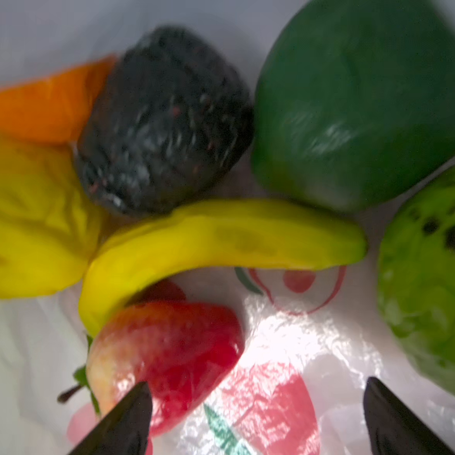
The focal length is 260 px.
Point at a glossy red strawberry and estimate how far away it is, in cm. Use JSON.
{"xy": [169, 345], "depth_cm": 11.2}
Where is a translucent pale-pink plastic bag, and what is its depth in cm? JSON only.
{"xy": [278, 333], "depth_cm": 14.3}
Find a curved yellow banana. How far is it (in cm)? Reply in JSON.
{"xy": [217, 241], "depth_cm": 10.5}
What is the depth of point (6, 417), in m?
0.205
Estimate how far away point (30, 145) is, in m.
0.109
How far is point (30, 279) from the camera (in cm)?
11.0
